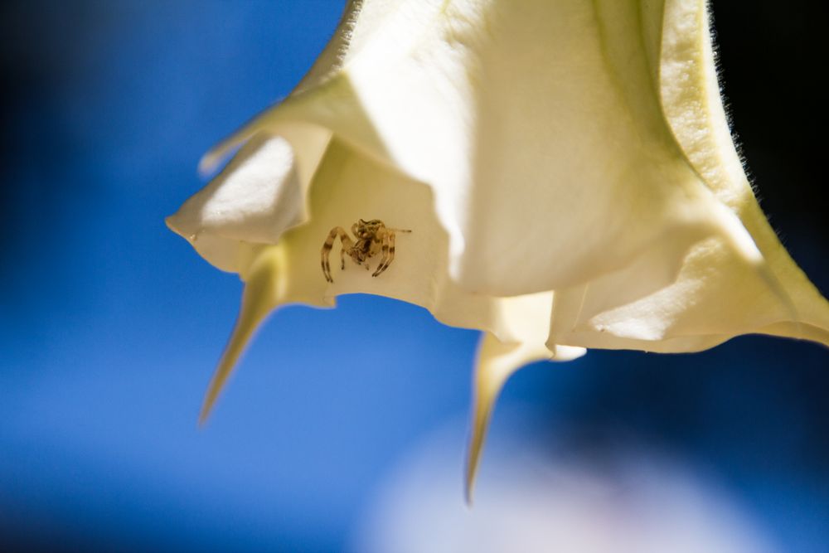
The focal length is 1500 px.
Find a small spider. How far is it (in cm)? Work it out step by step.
Location: (362, 246)
Edge pixels: (322, 255), (410, 231)
Size in the image = sqrt((410 - 322)**2 + (255 - 231)**2) = 91 px
Physical size ~ 1.7 cm
Distance = focal length * physical size / size in the image = 1500 * 1.7 / 91 = 28.0 cm
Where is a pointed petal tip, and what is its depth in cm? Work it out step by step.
Location: (245, 322)
Edge pixels: (201, 425), (273, 251)
Size in the image = sqrt((273 - 201)**2 + (425 - 251)**2) = 188 px
Physical size ~ 3.2 cm
Distance = focal length * physical size / size in the image = 1500 * 3.2 / 188 = 25.5 cm
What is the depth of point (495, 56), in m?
0.255
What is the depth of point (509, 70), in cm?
25.4
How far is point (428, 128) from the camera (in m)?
0.236
